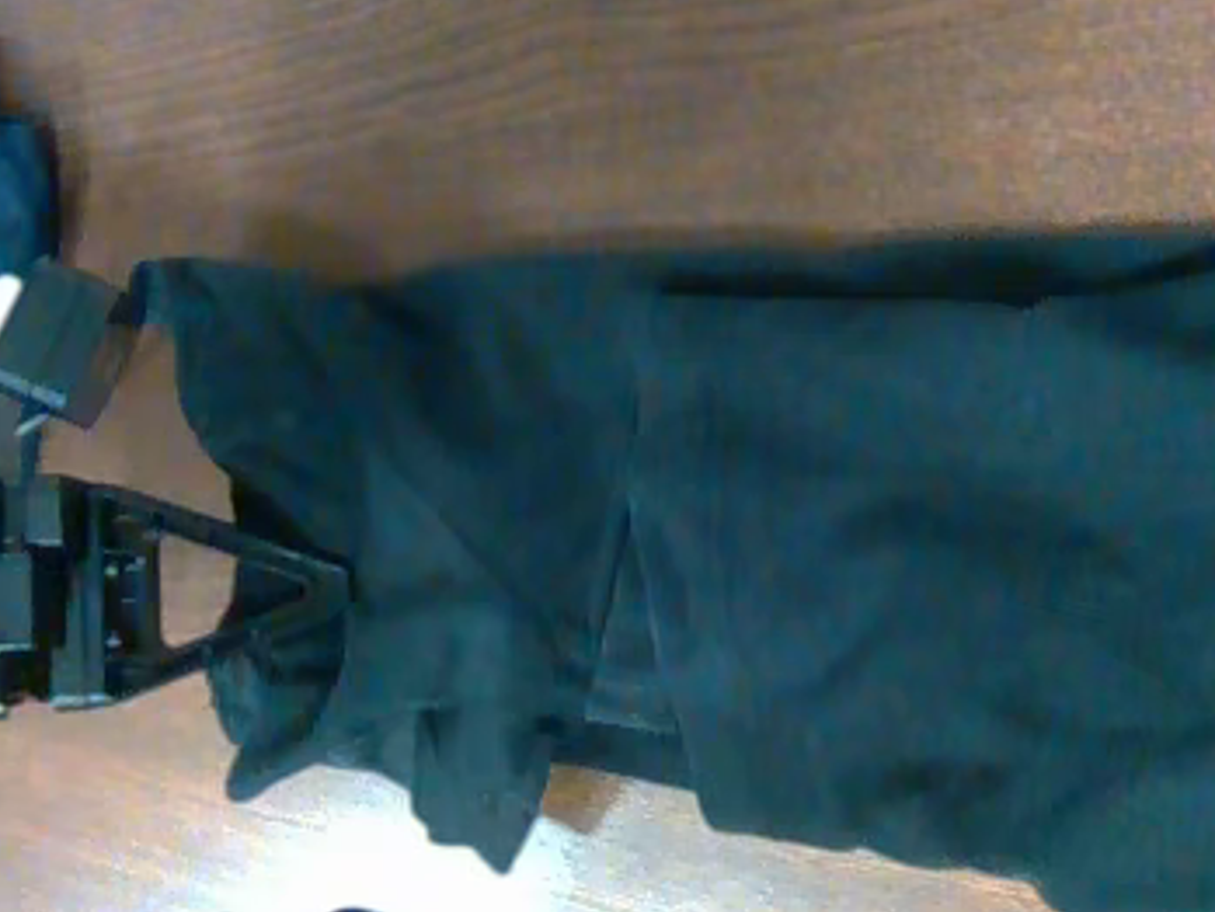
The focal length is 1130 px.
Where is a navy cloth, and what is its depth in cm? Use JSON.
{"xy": [879, 541], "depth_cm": 26.4}
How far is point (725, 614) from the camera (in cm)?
28.1
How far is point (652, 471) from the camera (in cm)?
28.9
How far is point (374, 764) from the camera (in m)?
0.365
